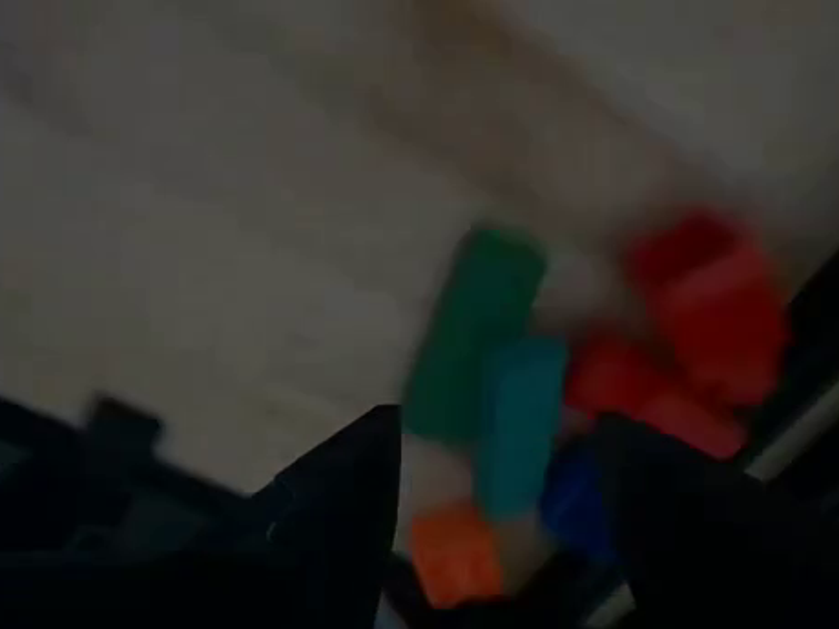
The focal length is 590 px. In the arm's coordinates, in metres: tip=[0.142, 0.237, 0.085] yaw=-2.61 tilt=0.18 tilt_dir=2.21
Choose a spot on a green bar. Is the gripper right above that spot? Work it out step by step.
Green bar: pixel (476, 325)
Where the gripper would land: (476, 250)
Offset right in the image ≈ 0.001 m
Offset up in the image ≈ -0.022 m
Image right, in the arm's axes = (cos(yaw), sin(yaw)) = (cos(-2.61), sin(-2.61)) = (-0.862, -0.507)
Image up, in the arm's axes = (-sin(yaw), cos(yaw)) = (0.507, -0.862)
Move = offset right * image right + offset up * image up = 0.001 * (-0.862, -0.507) + (-0.022) * (0.507, -0.862) = (-0.012, 0.018) m
Goal = tip + move = (0.142, 0.237) + (-0.012, 0.018) = (0.130, 0.255) m
Length of the move = sqrt((-0.012)^2 + 0.018^2) = 0.022 m
Lined up (within 0.02 m)? 0.022 >= 0.02, so no
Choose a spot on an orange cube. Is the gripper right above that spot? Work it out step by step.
Orange cube: pixel (455, 551)
Where the gripper would land: (476, 250)
Offset right in the image ≈ -0.006 m
Offset up in the image ≈ -0.115 m
Image right, in the arm's axes = (cos(yaw), sin(yaw)) = (cos(-2.61), sin(-2.61)) = (-0.862, -0.507)
Image up, in the arm's axes = (-sin(yaw), cos(yaw)) = (0.507, -0.862)
Move = offset right * image right + offset up * image up = -0.006 * (-0.862, -0.507) + (-0.115) * (0.507, -0.862) = (-0.053, 0.102) m
Goal = tip + move = (0.142, 0.237) + (-0.053, 0.102) = (0.089, 0.339) m
Length of the move = sqrt((-0.053)^2 + 0.102^2) = 0.115 m
Lined up (within 0.02 m)? 0.115 >= 0.02, so no
